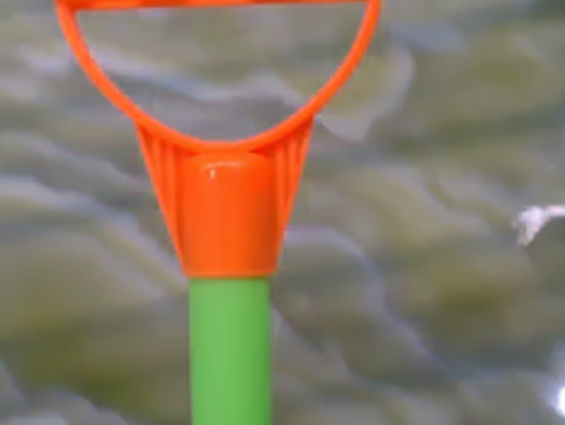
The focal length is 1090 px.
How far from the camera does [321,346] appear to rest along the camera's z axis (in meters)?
0.384

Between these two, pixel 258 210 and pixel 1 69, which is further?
pixel 1 69

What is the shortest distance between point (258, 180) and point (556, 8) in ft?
0.947

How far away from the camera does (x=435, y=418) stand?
382mm

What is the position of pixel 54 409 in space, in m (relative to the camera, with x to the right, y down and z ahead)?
(-0.079, 0.068, 0.375)

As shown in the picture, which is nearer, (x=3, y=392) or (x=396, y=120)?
(x=3, y=392)

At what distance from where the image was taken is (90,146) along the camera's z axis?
39.1 centimetres

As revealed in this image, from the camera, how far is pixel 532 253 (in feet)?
1.293

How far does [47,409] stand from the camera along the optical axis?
37.4 centimetres

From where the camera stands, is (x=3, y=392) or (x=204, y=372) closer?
(x=204, y=372)

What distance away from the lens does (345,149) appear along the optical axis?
397 millimetres

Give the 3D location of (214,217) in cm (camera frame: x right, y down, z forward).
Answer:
(-0.9, 0.1, 15.0)

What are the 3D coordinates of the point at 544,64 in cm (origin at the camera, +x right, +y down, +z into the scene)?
(9.6, -5.4, 40.7)

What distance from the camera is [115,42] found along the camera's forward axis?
398 mm

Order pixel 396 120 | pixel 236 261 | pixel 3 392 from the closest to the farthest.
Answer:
pixel 236 261 → pixel 3 392 → pixel 396 120

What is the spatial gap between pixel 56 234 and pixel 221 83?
0.264 feet

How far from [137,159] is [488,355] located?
0.143 m

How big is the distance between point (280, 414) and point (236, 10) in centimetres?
14.7

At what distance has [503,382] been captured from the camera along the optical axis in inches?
15.17

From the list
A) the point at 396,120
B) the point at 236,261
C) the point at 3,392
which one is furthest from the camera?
the point at 396,120

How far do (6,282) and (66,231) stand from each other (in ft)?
0.090

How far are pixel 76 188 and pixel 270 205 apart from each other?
0.247 m

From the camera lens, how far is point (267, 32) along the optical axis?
402 mm
